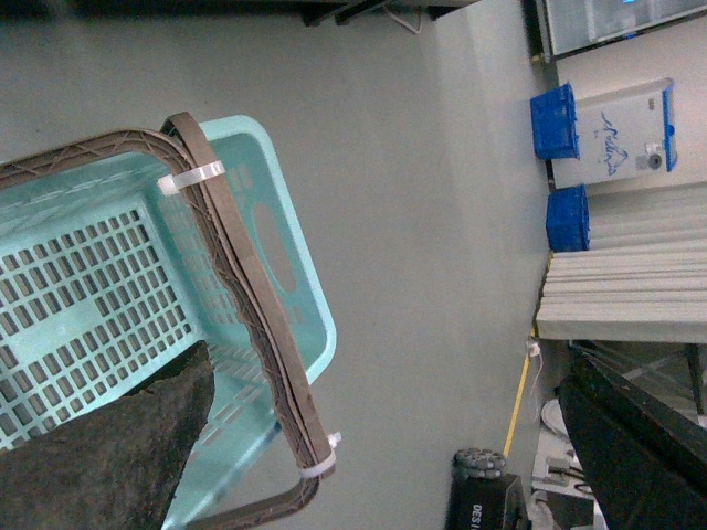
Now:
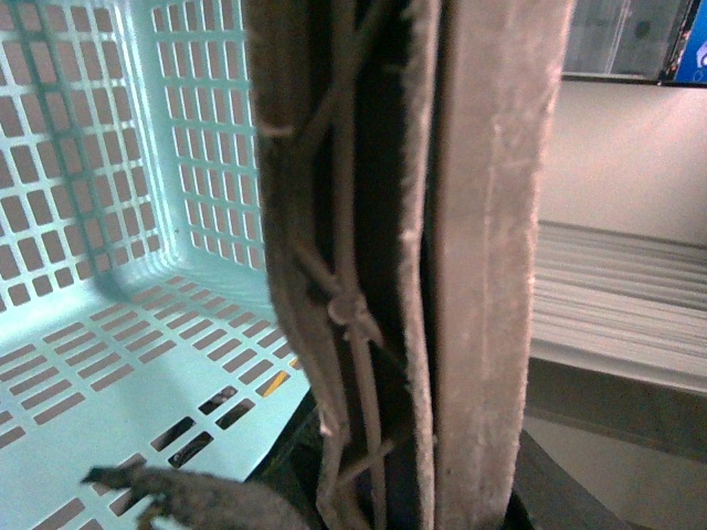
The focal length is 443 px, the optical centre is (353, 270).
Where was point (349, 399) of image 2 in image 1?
moved
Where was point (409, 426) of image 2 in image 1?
moved
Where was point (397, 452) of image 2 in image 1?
moved
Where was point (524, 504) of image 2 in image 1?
on the gripper
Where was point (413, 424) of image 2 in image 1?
moved
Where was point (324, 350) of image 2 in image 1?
moved
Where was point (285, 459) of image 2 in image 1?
on the gripper
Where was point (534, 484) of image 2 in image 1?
on the gripper
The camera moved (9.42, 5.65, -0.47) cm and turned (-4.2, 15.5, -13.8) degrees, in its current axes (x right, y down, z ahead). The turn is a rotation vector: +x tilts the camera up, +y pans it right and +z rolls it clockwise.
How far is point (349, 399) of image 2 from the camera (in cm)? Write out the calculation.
Match in image 1: it moved, so can't triangulate
Estimated depth ≈ 7.4 cm
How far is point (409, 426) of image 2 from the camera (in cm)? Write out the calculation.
Match in image 1: it moved, so can't triangulate
Estimated depth ≈ 7.3 cm
